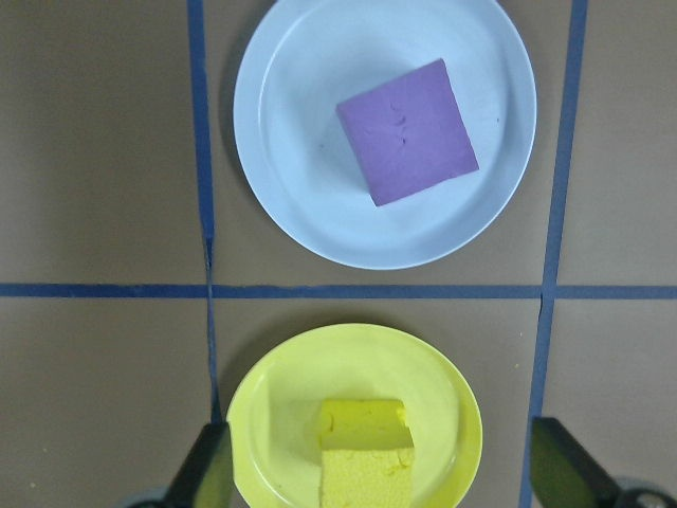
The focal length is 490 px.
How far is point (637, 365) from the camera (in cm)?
37.7
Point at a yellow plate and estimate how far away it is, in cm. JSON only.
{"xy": [274, 392], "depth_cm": 37.0}
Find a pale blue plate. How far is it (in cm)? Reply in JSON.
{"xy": [307, 126], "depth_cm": 32.1}
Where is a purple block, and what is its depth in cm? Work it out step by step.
Location: (406, 132)
Edge pixels: (388, 81), (430, 186)
Span in the image = √((430 - 388)² + (186 - 81)²) = 113 px
Real span ≈ 6.2 cm
Distance from the camera = focal length × real span / span in the image = 490 × 6.2 / 113 = 26.9 cm
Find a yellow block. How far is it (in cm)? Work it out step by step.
Location: (365, 450)
Edge pixels: (322, 454), (413, 454)
Span in the image = 413 - 322 = 91 px
Real span ≈ 5.8 cm
Distance from the camera = focal length × real span / span in the image = 490 × 5.8 / 91 = 31.2 cm
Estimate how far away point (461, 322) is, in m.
0.365
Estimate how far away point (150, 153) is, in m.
0.328
